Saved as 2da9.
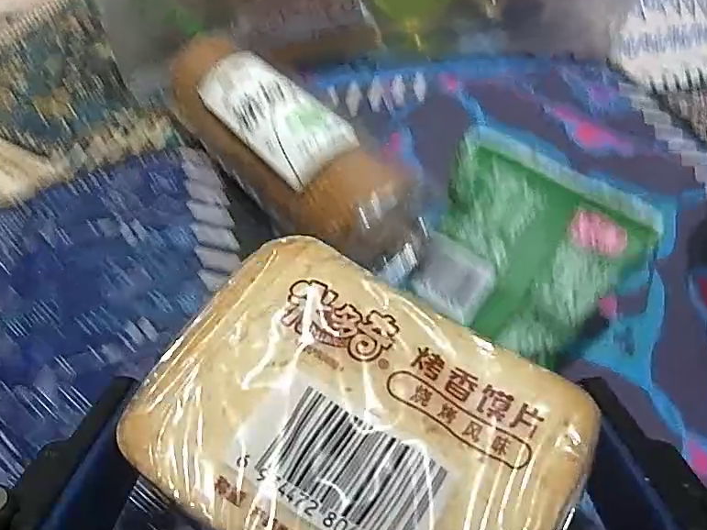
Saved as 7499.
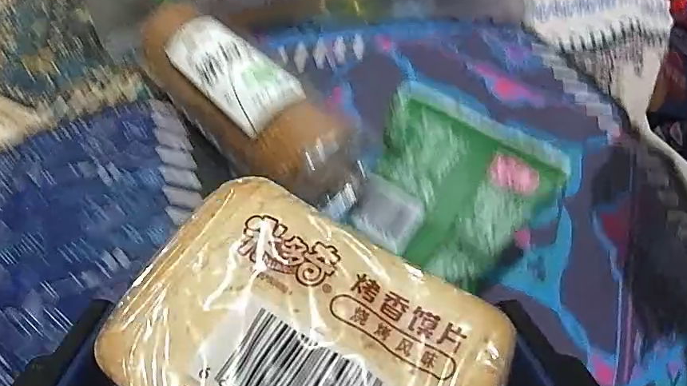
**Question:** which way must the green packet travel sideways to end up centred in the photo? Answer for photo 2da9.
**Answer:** left

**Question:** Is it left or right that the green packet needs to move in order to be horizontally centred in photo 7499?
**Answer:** left

